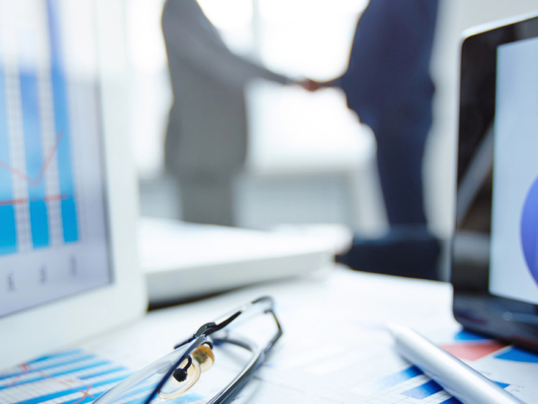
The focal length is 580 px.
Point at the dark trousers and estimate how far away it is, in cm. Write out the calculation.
Location: (403, 163)
Opposite edges: (402, 110), (403, 225)
Apparent span = √((403 − 402)² + (225 − 110)²) = 115 px
Real span ≈ 52.0 cm
Depth = focal length × real span ÷ apparent span = 580 × 52.0 ÷ 115 = 262.3 cm
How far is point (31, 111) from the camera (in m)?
0.867
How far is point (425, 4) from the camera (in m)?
2.366
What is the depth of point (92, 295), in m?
0.962
